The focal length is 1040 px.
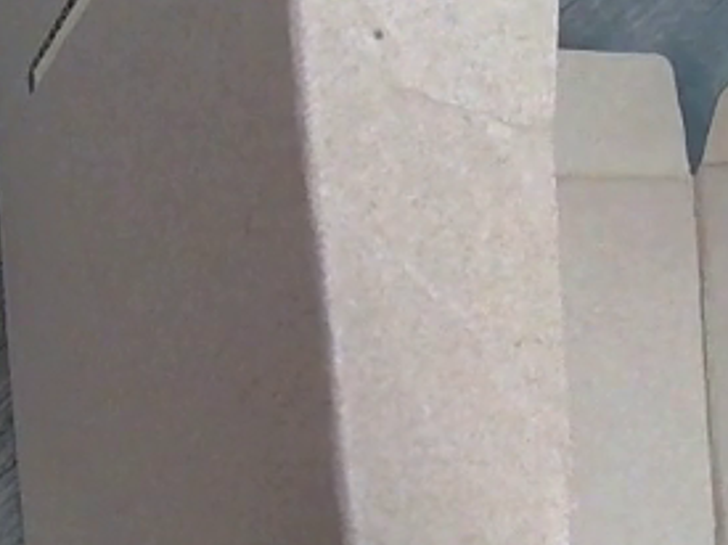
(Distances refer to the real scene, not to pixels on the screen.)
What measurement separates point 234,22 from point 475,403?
0.131 ft

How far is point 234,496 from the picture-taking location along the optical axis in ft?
0.33

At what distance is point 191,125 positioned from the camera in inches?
4.19

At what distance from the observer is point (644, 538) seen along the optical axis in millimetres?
245

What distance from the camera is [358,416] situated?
82 millimetres

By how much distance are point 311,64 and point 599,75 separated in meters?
0.19

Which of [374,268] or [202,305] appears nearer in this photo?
[374,268]

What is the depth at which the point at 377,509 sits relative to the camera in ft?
0.27

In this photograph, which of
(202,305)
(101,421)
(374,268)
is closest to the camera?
(374,268)

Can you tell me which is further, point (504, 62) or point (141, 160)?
point (141, 160)

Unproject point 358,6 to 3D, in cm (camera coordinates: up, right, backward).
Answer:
(2.1, 0.0, -8.8)

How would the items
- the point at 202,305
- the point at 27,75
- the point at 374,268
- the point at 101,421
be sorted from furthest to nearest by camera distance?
the point at 27,75 → the point at 101,421 → the point at 202,305 → the point at 374,268

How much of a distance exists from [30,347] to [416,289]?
110 millimetres

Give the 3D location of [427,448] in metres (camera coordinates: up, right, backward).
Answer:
(-0.015, 0.005, -0.085)

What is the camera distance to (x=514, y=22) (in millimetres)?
94

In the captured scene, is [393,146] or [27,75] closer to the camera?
[393,146]

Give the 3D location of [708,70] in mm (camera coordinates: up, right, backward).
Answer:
(52, 89, -278)

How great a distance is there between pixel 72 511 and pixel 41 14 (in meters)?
0.07

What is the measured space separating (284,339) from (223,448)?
1.8 cm

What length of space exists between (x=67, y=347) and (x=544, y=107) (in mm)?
89

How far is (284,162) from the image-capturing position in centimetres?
8.8

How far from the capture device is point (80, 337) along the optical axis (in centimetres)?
14.8

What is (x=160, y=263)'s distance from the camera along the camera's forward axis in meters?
0.12
